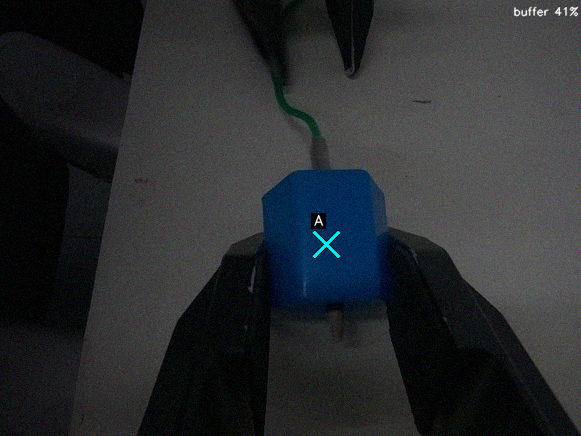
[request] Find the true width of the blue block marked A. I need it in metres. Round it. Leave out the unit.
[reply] 0.03
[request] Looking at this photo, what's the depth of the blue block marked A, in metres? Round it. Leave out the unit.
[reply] 0.08
